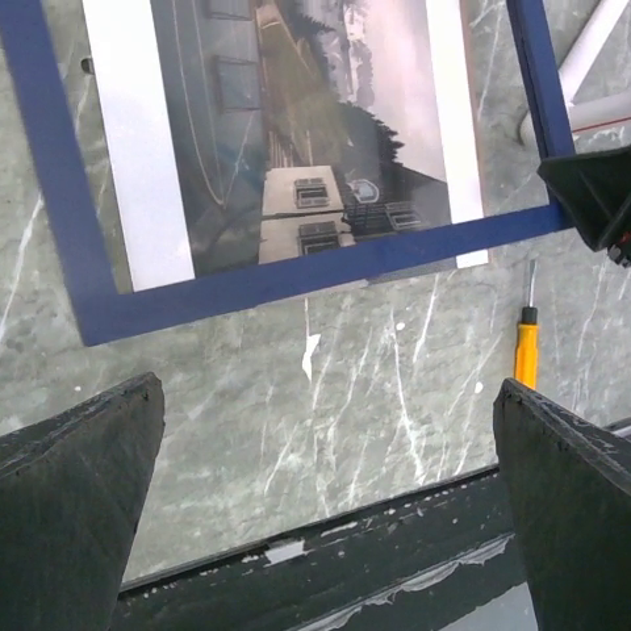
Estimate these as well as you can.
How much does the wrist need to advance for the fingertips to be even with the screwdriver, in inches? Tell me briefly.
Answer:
It's 9.7 in.
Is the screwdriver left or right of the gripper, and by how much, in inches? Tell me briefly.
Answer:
Maybe 6.5 in to the right.
